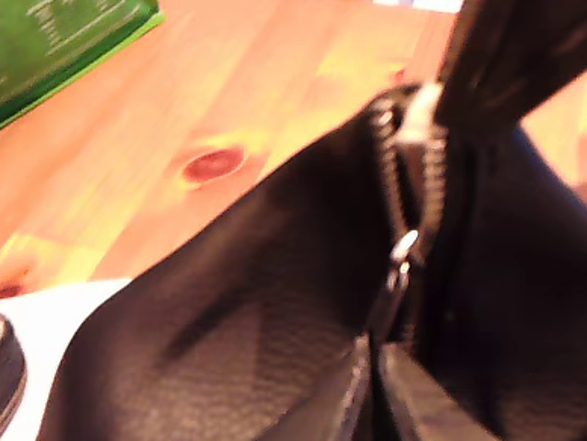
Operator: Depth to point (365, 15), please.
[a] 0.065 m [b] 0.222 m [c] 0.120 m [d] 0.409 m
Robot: [d]
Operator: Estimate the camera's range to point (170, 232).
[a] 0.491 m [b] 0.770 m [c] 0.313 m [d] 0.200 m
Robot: [c]
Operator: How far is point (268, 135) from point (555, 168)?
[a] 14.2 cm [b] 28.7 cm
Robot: [a]
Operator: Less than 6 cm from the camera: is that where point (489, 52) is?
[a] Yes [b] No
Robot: [b]
